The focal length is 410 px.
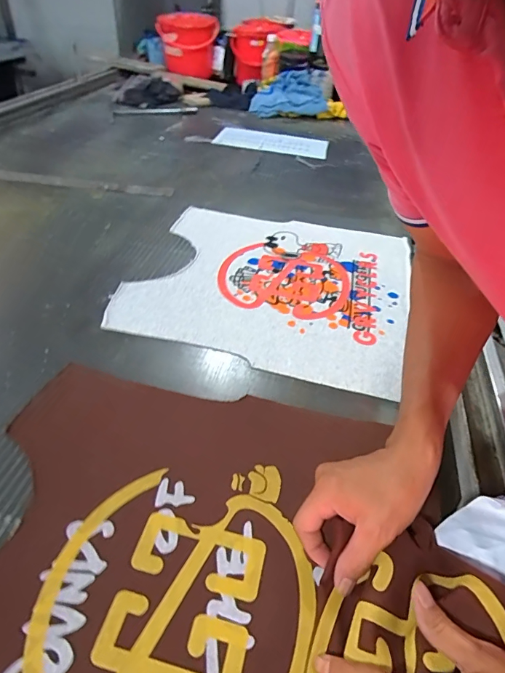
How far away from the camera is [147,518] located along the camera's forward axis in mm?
387

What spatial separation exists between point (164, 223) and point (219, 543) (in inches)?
23.67

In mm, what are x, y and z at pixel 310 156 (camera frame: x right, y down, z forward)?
(160, -499, 1137)

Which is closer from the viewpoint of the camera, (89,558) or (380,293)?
(89,558)

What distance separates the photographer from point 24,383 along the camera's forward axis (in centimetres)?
50.2

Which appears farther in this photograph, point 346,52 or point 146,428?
point 146,428

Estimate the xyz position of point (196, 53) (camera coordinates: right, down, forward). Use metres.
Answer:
(-0.214, -1.078, 1.559)

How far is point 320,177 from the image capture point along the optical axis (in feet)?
3.356

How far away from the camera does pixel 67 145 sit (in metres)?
1.042

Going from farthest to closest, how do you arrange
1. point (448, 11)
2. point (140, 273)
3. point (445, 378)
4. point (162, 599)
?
point (140, 273)
point (445, 378)
point (162, 599)
point (448, 11)

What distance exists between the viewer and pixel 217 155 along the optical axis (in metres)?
1.098

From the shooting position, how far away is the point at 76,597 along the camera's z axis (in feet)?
1.108

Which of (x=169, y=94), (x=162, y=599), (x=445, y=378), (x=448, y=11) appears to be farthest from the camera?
(x=169, y=94)

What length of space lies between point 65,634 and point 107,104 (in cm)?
138.0

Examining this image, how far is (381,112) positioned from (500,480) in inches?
15.42

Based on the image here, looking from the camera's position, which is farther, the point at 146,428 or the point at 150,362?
the point at 150,362

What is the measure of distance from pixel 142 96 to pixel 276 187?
2.181ft

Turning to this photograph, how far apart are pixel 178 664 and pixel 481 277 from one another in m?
0.365

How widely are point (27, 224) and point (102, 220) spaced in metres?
0.131

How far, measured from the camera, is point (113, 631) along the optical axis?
0.322 meters

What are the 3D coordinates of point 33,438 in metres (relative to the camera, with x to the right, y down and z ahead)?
(-0.236, 0.110, 0.441)

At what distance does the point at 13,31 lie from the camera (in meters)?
2.072

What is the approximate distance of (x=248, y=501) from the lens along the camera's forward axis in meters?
0.406
